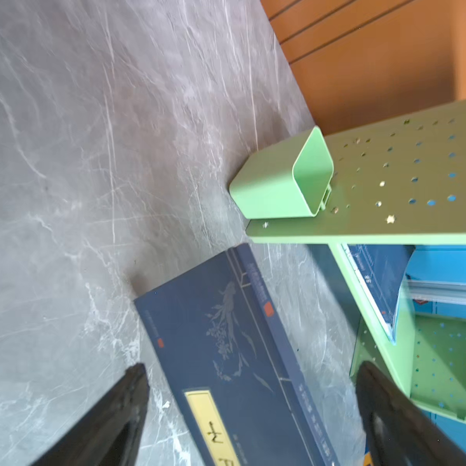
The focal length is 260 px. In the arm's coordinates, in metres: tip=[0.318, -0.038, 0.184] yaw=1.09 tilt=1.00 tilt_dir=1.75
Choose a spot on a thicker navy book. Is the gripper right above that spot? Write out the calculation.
Thicker navy book: pixel (213, 324)
Going straight down, the gripper lands at: (75, 312)
Gap right in the image: about 0.042 m
Gap up in the image: about -0.001 m
Image right, in the arm's axes = (cos(yaw), sin(yaw)) = (cos(1.09), sin(1.09)) = (0.462, 0.887)
Image up, in the arm's axes = (-sin(yaw), cos(yaw)) = (-0.887, 0.462)
Move = gap right * image right + gap up * image up = 0.042 * (0.462, 0.887) + (-0.001) * (-0.887, 0.462) = (0.020, 0.037) m
New position = tip + move = (0.318, -0.038) + (0.020, 0.037) = (0.338, -0.001) m
Distance to move = sqrt(0.020^2 + 0.037^2) = 0.042 m
Lined up (within 0.02 m)? 0.042 >= 0.02, so no
